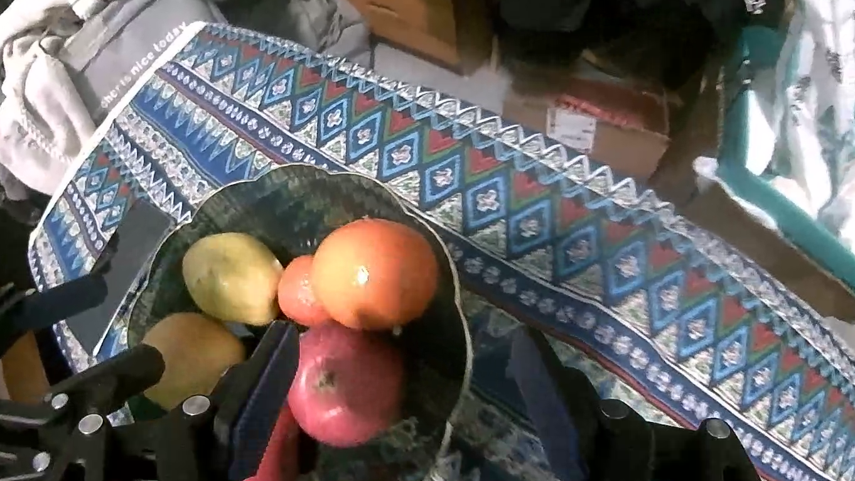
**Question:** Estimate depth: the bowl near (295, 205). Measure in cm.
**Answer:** Roughly 27.6cm

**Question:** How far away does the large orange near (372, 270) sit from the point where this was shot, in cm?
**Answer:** Roughly 18.3cm

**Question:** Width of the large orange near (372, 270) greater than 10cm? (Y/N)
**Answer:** N

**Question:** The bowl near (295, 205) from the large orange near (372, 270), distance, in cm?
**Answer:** Roughly 11.9cm

